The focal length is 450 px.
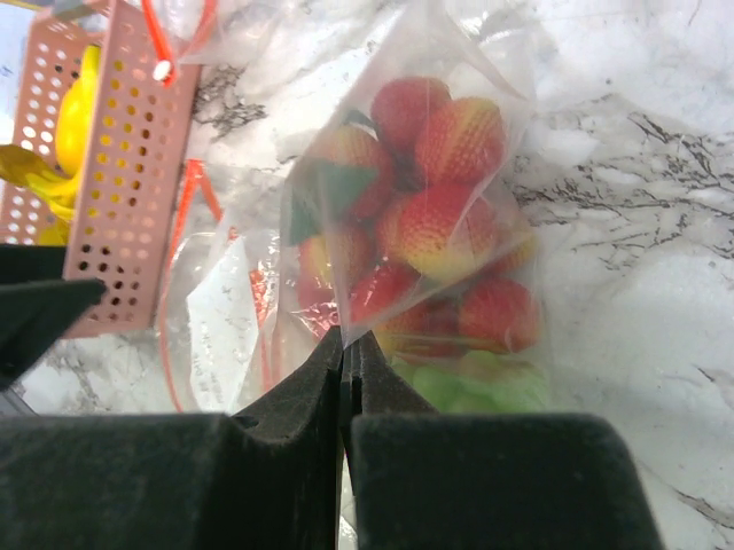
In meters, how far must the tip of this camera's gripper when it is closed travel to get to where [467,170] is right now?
0.078

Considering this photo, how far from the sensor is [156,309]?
42.9 centimetres

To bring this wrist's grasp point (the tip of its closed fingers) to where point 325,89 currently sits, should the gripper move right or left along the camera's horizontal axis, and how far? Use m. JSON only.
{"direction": "left", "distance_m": 0.024}

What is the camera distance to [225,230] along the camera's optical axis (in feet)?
1.214

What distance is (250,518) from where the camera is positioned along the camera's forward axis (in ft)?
0.119

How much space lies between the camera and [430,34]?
0.863ft

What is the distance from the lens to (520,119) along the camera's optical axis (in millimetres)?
227

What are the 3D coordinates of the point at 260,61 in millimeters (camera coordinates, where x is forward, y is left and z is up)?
(360, 87, 173)

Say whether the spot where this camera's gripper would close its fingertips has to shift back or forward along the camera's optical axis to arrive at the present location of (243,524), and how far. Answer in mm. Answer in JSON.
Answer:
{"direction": "back", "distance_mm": 115}

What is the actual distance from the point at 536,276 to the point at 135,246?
342 millimetres

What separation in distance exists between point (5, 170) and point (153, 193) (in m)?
0.158

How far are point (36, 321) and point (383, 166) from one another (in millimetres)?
260

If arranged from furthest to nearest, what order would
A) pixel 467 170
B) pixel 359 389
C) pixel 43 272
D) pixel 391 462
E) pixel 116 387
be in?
pixel 116 387 > pixel 43 272 > pixel 467 170 > pixel 359 389 > pixel 391 462

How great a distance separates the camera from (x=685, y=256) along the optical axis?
18.3 centimetres

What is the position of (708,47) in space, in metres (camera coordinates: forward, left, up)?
(0.183, -0.139, 0.094)

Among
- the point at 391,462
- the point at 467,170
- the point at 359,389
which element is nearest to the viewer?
the point at 391,462

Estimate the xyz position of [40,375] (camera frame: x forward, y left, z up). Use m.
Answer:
(0.596, 0.439, -0.131)

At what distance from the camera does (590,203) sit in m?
0.206

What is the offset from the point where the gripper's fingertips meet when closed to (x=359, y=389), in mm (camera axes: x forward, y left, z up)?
(-57, -5, -5)

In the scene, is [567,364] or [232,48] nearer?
[567,364]

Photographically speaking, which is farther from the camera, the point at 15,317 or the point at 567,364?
the point at 15,317

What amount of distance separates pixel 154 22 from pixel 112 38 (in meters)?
0.045

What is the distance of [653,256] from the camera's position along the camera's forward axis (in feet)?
0.622

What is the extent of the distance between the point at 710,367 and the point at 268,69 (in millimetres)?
342

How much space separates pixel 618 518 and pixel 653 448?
19.3 centimetres

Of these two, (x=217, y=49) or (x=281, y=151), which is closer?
(x=281, y=151)

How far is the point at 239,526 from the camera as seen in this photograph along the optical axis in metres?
0.033
